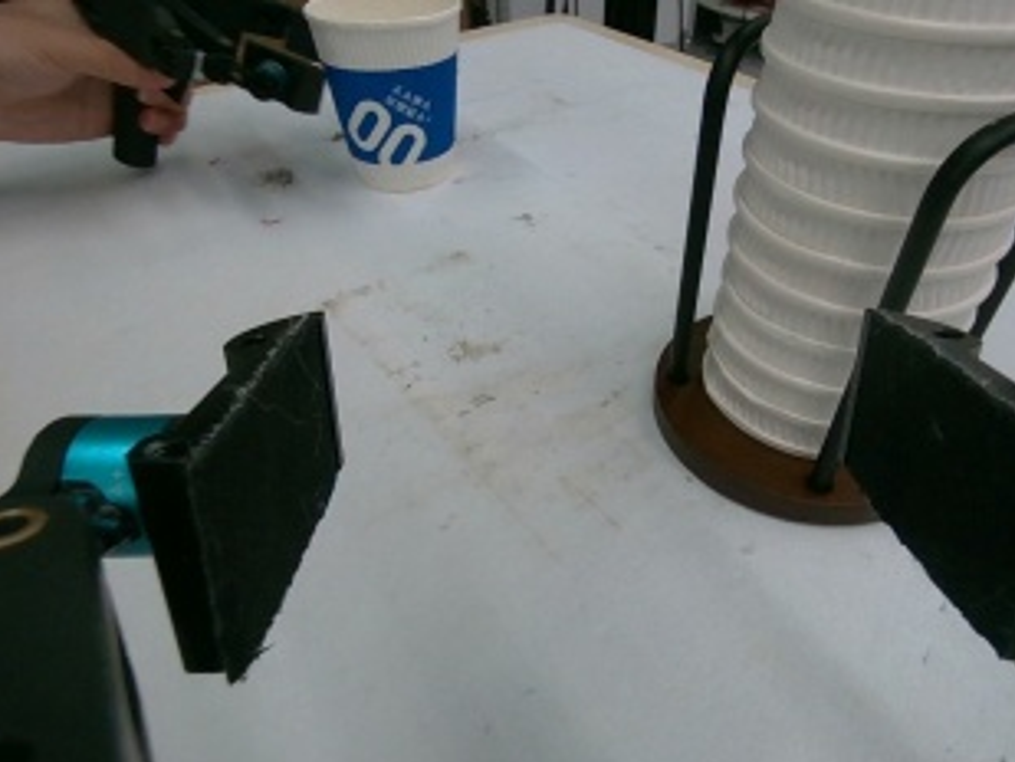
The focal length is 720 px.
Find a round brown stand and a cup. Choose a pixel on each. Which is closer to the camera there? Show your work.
Round brown stand: at (740, 468), depth ≈ 22.9 cm
Cup: at (389, 41), depth ≈ 34.5 cm
Comparison: 22.9 < 34.5
Answer: round brown stand
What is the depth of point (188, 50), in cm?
33.9
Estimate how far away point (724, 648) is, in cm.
19.4
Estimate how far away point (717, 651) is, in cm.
19.4
